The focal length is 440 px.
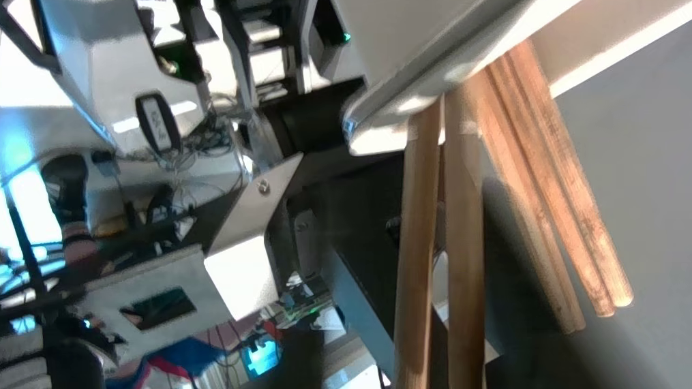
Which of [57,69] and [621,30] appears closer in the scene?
[621,30]

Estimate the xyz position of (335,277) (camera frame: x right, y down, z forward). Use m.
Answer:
(-0.009, 0.072, 0.380)

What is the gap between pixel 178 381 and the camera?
147.1cm

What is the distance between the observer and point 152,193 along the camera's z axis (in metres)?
1.677

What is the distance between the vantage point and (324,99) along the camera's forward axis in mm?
473

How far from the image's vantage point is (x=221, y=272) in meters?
0.378

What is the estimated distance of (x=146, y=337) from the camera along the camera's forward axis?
1.384 ft

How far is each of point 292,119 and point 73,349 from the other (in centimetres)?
27.8

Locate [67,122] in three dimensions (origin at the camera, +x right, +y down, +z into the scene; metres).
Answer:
(-0.645, -0.165, 1.052)

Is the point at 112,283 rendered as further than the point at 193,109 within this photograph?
No

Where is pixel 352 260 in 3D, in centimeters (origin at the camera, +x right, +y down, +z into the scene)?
(0.5, 5.3, 35.0)

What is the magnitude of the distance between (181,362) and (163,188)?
63.6 cm

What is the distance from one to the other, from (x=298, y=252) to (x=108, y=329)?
178 millimetres

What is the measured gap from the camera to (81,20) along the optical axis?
1.585 ft

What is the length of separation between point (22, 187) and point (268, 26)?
98.4 cm

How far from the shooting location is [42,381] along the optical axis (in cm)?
32.7

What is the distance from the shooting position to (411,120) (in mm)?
103

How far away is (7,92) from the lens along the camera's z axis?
896 mm

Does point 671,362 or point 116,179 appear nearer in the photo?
point 671,362

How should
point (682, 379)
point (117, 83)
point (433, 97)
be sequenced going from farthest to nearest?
point (117, 83)
point (682, 379)
point (433, 97)

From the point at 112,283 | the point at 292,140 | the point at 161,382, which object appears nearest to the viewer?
the point at 112,283

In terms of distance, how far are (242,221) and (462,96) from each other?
300 millimetres

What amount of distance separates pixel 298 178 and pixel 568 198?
28.7cm
